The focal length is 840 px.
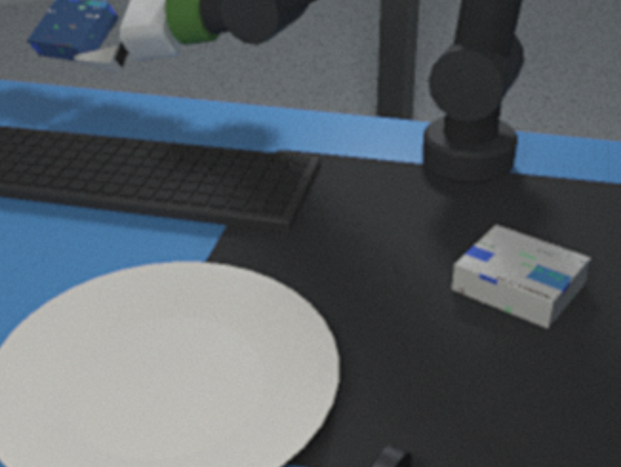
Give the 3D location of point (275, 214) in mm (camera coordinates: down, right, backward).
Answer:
(-18, -34, -787)

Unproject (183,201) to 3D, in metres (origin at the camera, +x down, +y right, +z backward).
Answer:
(-0.032, -0.123, -0.805)

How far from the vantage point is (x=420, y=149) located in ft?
3.030

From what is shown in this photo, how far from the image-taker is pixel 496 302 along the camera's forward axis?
68.8 centimetres

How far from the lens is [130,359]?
63.7cm

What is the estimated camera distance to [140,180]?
0.840m

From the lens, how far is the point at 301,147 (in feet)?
3.059

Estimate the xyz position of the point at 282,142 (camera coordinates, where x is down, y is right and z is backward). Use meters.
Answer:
(-0.103, -0.032, -0.945)

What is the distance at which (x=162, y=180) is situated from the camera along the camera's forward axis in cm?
83.9

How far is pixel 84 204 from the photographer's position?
82.4 cm

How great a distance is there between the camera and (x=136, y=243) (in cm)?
78.1

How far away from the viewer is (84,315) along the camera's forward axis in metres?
0.669
